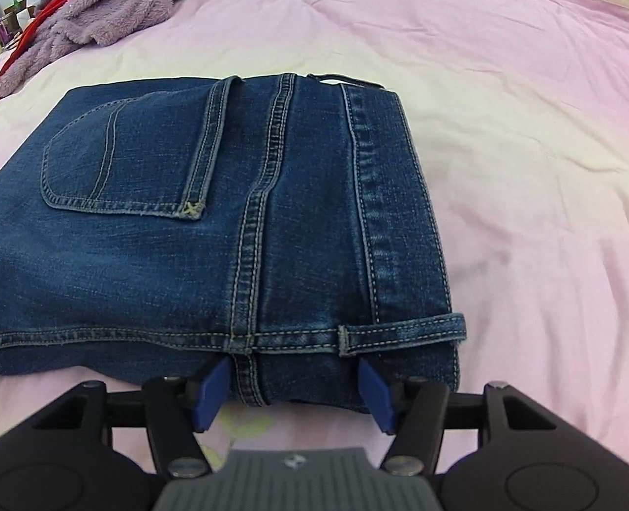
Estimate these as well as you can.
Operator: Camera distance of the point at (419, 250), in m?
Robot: About 0.170 m.
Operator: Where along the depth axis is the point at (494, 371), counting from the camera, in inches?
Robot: About 6.9 in.
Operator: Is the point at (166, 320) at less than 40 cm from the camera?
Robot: Yes.
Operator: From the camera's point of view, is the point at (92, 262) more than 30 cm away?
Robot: No.
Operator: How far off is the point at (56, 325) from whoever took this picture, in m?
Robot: About 0.158 m.
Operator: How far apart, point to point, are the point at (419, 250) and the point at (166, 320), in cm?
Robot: About 11.9 cm.
